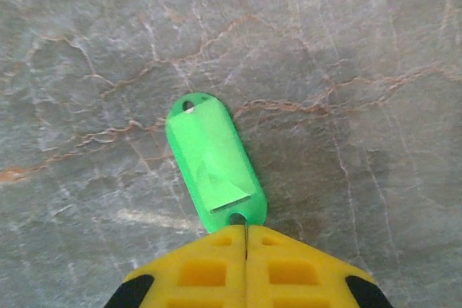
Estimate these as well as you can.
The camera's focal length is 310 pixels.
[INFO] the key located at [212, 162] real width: 2.3 cm.
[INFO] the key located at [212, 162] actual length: 4.1 cm.
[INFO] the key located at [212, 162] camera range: 9.9 cm.
